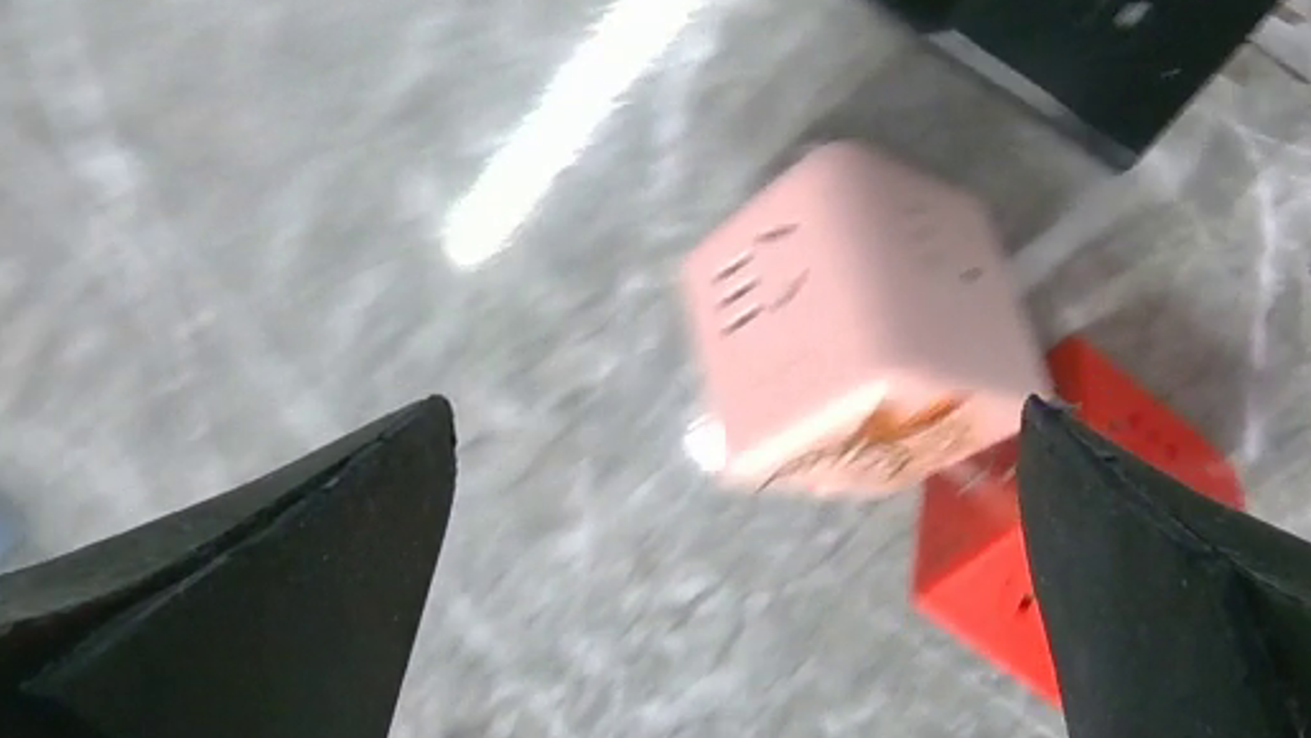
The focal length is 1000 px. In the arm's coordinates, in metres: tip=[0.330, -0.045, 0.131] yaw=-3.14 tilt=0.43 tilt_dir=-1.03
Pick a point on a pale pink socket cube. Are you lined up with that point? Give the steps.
Pale pink socket cube: at (866, 352)
Going straight down, the gripper lands at: (808, 255)
Error right in the picture ≈ 0.015 m
Error up in the picture ≈ -0.010 m
Picture right, in the arm's axes = (cos(yaw), sin(yaw)) = (cos(-3.14), sin(-3.14)) = (-1.000, -0.002)
Picture up, in the arm's axes = (-sin(yaw), cos(yaw)) = (0.002, -1.000)
Move = error right × picture right + error up × picture up = 0.015 × (-1.000, -0.002) + (-0.010) × (0.002, -1.000) = (-0.015, 0.010) m
Target = tip + move = (0.330, -0.045) + (-0.015, 0.010) = (0.315, -0.035) m
Distance to move = √((-0.015)² + 0.010²) = 0.018 m
Lined up (within 0.02 m)? 0.018 < 0.02, so yes
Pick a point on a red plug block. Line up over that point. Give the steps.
Red plug block: at (976, 589)
Going straight down, the gripper lands at: (808, 255)
Error right in the picture ≈ 0.041 m
Error up in the picture ≈ -0.084 m
Picture right, in the arm's axes = (cos(yaw), sin(yaw)) = (cos(-3.14), sin(-3.14)) = (-1.000, -0.002)
Picture up, in the arm's axes = (-sin(yaw), cos(yaw)) = (0.002, -1.000)
Move = error right × picture right + error up × picture up = 0.041 × (-1.000, -0.002) + (-0.084) × (0.002, -1.000) = (-0.041, 0.084) m
Target = tip + move = (0.330, -0.045) + (-0.041, 0.084) = (0.289, 0.039) m
Distance to move = √((-0.041)² + 0.084²) = 0.093 m
Lined up already (within 0.02 m)? 0.093 ≥ 0.02, so no
